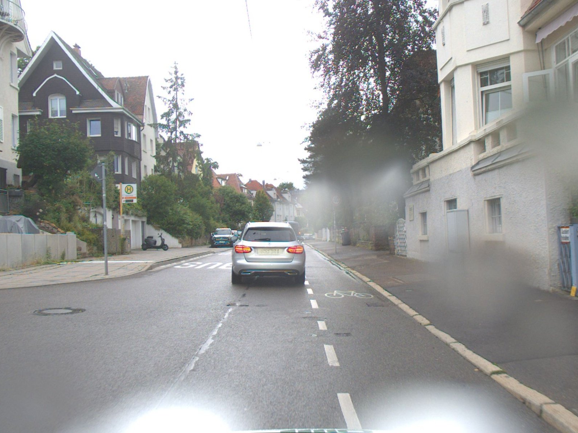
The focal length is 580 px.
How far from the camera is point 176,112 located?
2209 inches

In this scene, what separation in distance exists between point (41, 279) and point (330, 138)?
43.7 ft

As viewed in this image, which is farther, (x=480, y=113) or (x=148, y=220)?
(x=148, y=220)

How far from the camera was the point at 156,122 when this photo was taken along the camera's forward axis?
62933mm

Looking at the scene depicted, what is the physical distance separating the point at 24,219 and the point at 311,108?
1149cm

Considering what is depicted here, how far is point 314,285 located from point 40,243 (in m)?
11.5

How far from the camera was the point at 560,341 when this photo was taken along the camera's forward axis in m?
6.47

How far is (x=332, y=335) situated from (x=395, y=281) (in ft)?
18.7

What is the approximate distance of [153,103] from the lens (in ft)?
203

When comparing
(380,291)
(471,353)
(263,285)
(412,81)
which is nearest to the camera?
(471,353)

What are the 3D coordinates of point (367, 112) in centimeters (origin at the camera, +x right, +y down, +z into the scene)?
(319, -400, 2345)

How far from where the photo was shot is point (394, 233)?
2335 cm

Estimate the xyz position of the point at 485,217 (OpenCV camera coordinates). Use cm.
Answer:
(431, 3, 1275)

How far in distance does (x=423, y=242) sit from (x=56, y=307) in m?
12.3

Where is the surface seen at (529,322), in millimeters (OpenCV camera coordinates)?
(3137, 1320, 7594)

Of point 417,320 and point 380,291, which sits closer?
point 417,320

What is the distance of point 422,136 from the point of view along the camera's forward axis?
25.0m

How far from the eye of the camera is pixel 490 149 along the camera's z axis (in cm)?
1254

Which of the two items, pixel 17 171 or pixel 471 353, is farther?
pixel 17 171

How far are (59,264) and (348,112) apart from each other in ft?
40.2

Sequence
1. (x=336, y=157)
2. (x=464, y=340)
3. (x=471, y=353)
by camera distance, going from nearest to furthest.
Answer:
(x=471, y=353) < (x=464, y=340) < (x=336, y=157)

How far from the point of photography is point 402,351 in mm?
6709

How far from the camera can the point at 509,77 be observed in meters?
13.6
